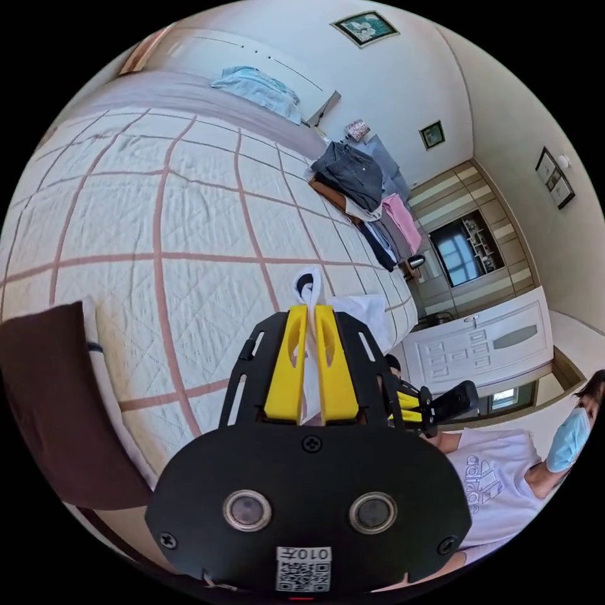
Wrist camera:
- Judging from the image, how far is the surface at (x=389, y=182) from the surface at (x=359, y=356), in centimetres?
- 286.3 cm.
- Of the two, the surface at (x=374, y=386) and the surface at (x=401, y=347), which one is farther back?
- The surface at (x=401, y=347).
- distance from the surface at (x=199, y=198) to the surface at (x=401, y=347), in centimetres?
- 238.1 cm.
